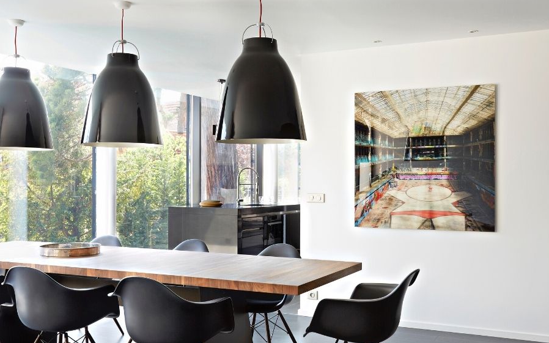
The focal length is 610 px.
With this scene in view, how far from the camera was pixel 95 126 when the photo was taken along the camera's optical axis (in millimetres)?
3721

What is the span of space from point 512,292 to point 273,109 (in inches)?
116

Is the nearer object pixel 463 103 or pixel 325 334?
pixel 325 334

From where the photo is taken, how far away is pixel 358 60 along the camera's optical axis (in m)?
5.49

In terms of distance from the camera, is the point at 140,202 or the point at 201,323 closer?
the point at 201,323

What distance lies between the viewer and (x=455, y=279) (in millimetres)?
5111

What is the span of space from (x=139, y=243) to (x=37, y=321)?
3928mm

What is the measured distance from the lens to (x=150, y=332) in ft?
9.93

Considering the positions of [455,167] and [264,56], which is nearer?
[264,56]

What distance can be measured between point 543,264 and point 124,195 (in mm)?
4533

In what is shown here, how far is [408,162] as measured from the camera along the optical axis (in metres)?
5.30

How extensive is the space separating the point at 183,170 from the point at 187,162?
176mm

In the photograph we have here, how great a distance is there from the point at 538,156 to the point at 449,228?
3.00 ft

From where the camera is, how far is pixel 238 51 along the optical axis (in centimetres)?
558

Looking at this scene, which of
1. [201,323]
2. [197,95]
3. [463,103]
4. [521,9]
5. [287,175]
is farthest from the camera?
[287,175]

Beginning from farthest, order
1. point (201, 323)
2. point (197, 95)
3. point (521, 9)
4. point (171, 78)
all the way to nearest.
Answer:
point (197, 95), point (171, 78), point (521, 9), point (201, 323)

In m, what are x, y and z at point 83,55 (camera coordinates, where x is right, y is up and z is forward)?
(-1.77, 1.07, 5.65)

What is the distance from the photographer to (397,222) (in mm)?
5319

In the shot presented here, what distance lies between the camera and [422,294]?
17.1 feet

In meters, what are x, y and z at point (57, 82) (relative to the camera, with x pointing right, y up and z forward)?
(-2.28, 0.93, 6.42)

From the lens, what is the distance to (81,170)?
6.66m

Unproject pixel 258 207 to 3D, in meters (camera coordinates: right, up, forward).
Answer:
(-0.19, -0.43, 7.22)

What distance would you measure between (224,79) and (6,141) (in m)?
3.22
